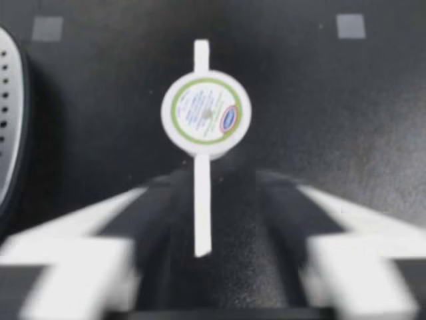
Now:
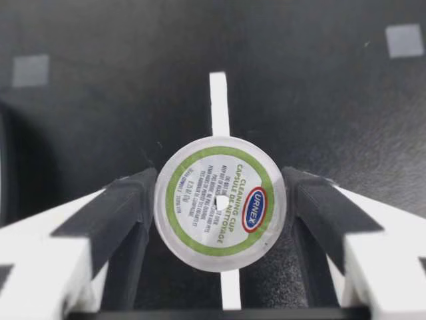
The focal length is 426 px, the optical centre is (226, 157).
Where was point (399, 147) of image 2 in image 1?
[340, 107]
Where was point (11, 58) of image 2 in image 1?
[32, 17]
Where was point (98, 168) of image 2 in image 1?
[99, 109]
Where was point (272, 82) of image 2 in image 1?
[244, 51]
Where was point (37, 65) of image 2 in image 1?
[53, 24]
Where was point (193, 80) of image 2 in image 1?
[181, 45]
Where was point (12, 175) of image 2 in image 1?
[31, 106]
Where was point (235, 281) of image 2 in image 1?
[205, 202]
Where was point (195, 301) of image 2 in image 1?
[172, 217]
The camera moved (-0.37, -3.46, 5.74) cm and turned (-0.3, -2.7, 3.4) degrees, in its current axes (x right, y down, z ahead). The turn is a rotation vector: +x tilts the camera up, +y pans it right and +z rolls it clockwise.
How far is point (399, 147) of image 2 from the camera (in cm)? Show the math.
In image 1: (340, 107)
Lens distortion: small
Without the rotation = (340, 107) rotated by (0.3, 2.7, -3.4) degrees = (359, 97)
Shift in y = 97 - 147 = -50 px
Pixels from centre = 97 - 157 = -60 px
Depth = (focal length × move down - pixels from centre × move ahead) / shift = (426 × (-3.46) - (-60) × 5.74) / (-50) = (-1473.96 - (-344.4)) / (-50) = -1129.56 / (-50) = 22.6 cm
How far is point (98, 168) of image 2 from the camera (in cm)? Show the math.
In image 1: (99, 109)
Lens distortion: small
Without the rotation = (99, 109) rotated by (0.3, 2.7, -3.4) degrees = (118, 114)
Shift in y = 114 - 168 = -54 px
Pixels from centre = 114 - 157 = -43 px
Depth = (focal length × move down - pixels from centre × move ahead) / shift = (426 × (-3.46) - (-43) × 5.74) / (-54) = (-1473.96 - (-246.82)) / (-54) = -1227.14 / (-54) = 22.7 cm
